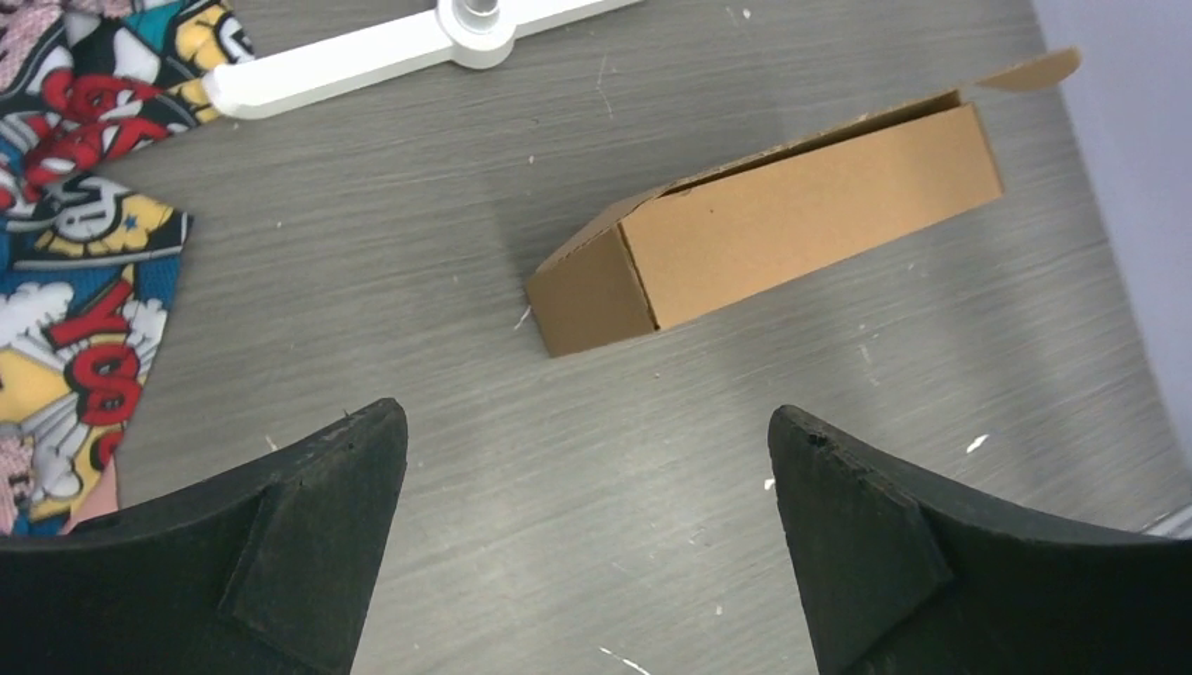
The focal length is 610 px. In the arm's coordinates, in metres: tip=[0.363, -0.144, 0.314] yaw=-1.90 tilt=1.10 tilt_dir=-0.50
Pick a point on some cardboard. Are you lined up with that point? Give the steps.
Cardboard: pixel (702, 242)
Spot straight below the gripper: (458, 447)
Error right in the image ≈ 0.094 m
Error up in the image ≈ 0.094 m
Image right, in the arm's axes = (cos(yaw), sin(yaw)) = (cos(-1.90), sin(-1.90)) = (-0.323, -0.946)
Image up, in the arm's axes = (-sin(yaw), cos(yaw)) = (0.946, -0.323)
Move = error right * image right + error up * image up = 0.094 * (-0.323, -0.946) + 0.094 * (0.946, -0.323) = (0.059, -0.119) m
Goal = tip + move = (0.363, -0.144) + (0.059, -0.119) = (0.422, -0.263) m
Distance to move = sqrt(0.059^2 + (-0.119)^2) = 0.133 m
Lined up (within 0.02 m)? 0.133 >= 0.02, so no
